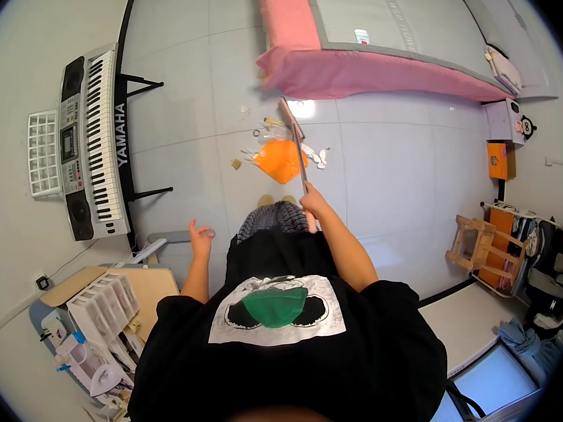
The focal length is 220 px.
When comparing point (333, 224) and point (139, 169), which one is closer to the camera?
point (333, 224)

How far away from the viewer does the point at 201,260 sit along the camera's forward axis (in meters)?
0.55

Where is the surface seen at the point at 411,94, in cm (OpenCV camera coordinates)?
(95.8, -82.1, 117.7)

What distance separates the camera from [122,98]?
36.08 inches

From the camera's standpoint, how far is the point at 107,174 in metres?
0.70

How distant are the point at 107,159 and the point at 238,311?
0.89m

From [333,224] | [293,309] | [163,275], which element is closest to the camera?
[293,309]

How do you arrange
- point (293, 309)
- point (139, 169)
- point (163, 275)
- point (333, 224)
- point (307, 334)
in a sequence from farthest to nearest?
point (139, 169) > point (163, 275) > point (333, 224) > point (293, 309) > point (307, 334)

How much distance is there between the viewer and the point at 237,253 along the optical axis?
61.1 cm

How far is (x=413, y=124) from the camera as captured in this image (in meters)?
1.22

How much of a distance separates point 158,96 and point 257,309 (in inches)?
65.29

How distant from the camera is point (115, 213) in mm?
739

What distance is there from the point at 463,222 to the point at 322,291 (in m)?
2.01

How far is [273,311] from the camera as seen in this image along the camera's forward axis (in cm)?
26.1

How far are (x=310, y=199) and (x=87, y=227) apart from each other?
1018 millimetres

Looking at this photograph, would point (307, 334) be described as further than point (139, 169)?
No

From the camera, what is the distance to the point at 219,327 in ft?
0.77

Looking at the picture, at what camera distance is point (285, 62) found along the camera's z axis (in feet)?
2.94

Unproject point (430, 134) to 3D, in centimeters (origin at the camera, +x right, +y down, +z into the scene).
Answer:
(112.3, -55.0, 125.5)

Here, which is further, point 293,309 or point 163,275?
point 163,275

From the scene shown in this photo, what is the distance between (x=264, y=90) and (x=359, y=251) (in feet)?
3.69

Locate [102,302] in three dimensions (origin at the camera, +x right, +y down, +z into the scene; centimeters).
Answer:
(-67.4, 36.3, 55.1)

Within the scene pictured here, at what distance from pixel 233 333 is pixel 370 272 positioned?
30.4 cm
